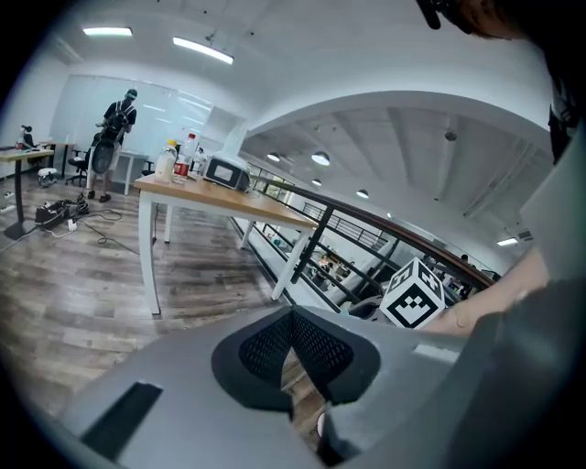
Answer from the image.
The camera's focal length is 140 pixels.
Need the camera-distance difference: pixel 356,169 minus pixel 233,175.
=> Pixel 356,169 is 4.63 meters farther back.
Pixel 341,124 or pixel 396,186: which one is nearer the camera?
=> Pixel 341,124 is closest.
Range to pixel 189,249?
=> Depth: 1.29 meters.
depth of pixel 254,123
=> Close to 2.99 meters.
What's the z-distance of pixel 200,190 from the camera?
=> Pixel 200,190 sits about 0.53 meters away.
